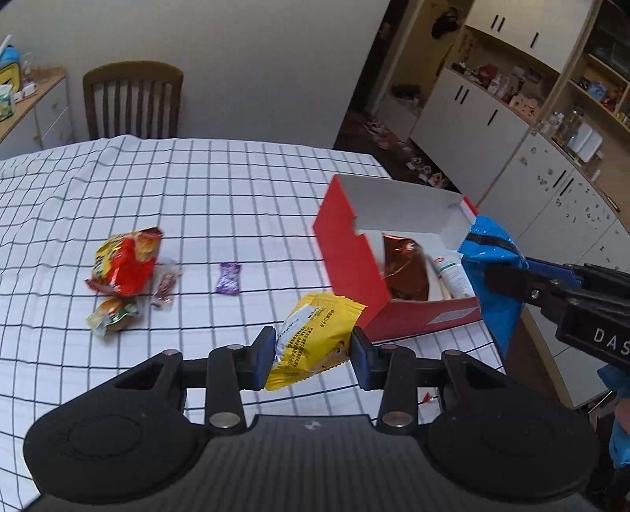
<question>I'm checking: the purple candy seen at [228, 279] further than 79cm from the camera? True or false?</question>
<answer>false</answer>
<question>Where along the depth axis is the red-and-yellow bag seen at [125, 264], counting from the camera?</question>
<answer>roughly 26.0cm</answer>
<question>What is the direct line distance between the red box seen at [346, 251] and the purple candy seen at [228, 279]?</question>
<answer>roughly 14.8cm</answer>
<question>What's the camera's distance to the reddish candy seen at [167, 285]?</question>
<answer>roughly 31.7cm</answer>
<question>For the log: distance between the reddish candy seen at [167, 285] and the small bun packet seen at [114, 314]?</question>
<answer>roughly 7.9cm</answer>
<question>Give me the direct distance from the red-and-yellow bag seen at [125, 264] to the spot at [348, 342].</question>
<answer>roughly 25.0cm</answer>
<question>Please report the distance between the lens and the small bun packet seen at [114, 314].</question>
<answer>roughly 25.2cm</answer>
